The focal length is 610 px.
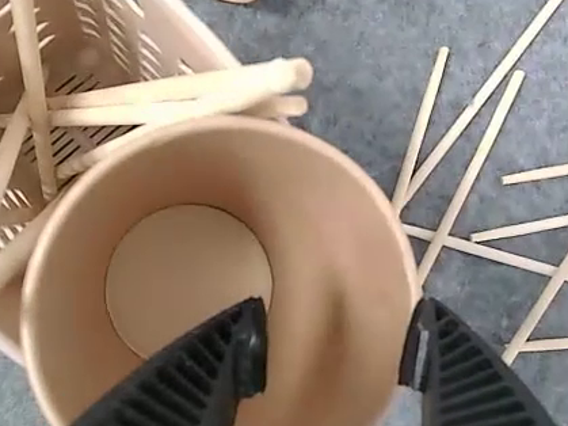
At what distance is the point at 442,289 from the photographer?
0.297 metres

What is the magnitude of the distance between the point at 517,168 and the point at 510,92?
0.038 m

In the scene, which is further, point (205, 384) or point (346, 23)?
point (346, 23)

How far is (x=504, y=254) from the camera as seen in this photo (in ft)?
0.975

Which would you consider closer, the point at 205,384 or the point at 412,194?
the point at 205,384

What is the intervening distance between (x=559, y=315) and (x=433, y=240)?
7.7cm

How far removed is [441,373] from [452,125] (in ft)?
0.691

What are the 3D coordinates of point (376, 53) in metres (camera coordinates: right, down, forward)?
(0.045, -0.077, 0.297)

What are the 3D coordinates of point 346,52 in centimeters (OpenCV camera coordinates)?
(3.0, -7.8, 29.6)

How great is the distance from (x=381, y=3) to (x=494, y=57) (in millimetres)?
62

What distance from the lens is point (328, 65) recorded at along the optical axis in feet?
0.968

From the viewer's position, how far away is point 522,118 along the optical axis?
11.91 inches

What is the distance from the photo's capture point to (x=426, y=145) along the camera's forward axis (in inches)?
11.74

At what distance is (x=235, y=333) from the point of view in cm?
12.5

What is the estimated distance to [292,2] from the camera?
0.295 metres

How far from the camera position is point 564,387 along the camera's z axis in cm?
30.2

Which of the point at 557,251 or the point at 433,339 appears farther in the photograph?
the point at 557,251
